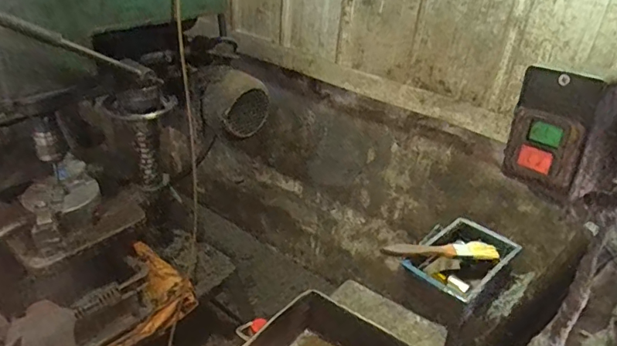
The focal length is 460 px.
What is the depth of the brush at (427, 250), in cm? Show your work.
Edge pixels: (380, 249), (499, 254)
Real span parallel to the image plane ≈ 16.2 cm
Apparent span = √((499 − 380)² + (254 − 249)²) = 119 px
Depth = focal length × real span / apparent span = 460 × 16.2 / 119 = 62.6 cm
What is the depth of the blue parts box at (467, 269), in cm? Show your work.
Edge pixels: (401, 264), (521, 247)
Real span parallel to the image plane ≈ 16.4 cm
Apparent span = √((521 − 401)² + (264 − 247)²) = 121 px
Depth = focal length × real span / apparent span = 460 × 16.4 / 121 = 62.3 cm
